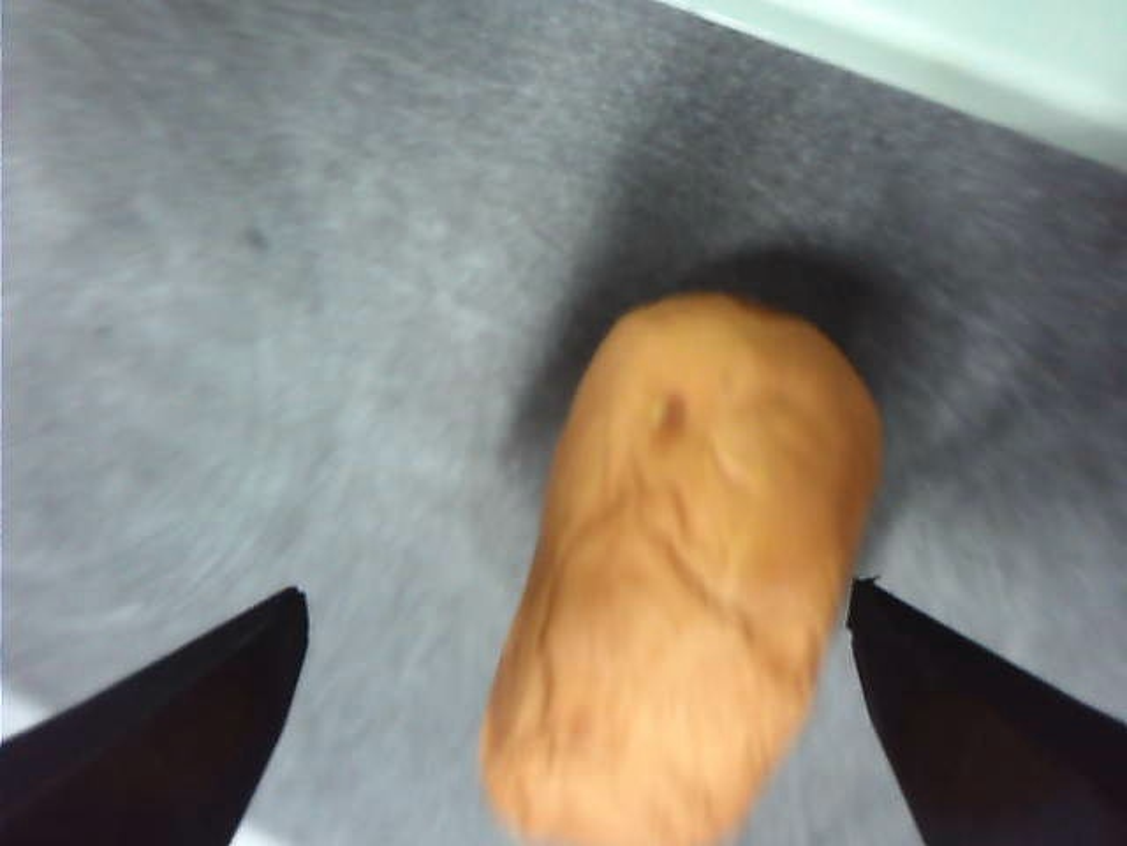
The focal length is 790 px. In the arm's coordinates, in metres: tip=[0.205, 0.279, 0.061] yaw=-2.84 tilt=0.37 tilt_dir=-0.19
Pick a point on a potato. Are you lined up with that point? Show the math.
Potato: pixel (696, 564)
Where the gripper would land: (584, 611)
Gap right in the picture ≈ 0.019 m
Gap up in the picture ≈ 0.013 m
Picture right, in the arm's axes = (cos(yaw), sin(yaw)) = (cos(-2.84), sin(-2.84)) = (-0.955, -0.297)
Picture up, in the arm's axes = (-sin(yaw), cos(yaw)) = (0.297, -0.955)
Move = gap right × picture right + gap up × picture up = 0.019 × (-0.955, -0.297) + 0.013 × (0.297, -0.955) = (-0.014, -0.018) m
Goal = tip + move = (0.205, 0.279) + (-0.014, -0.018) = (0.191, 0.261) m
Length of the move = √((-0.014)² + (-0.018)²) = 0.023 m
Lined up (within 0.02 m)? 0.023 ≥ 0.02, so no
